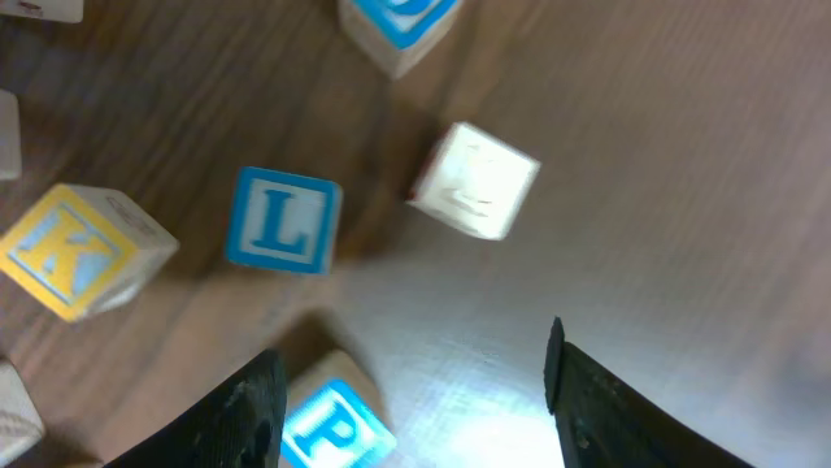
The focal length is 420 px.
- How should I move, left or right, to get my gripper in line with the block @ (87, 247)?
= left
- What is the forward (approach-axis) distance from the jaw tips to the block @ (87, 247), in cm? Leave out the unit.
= 3.9
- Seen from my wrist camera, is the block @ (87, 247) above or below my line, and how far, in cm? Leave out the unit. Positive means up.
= +1.5
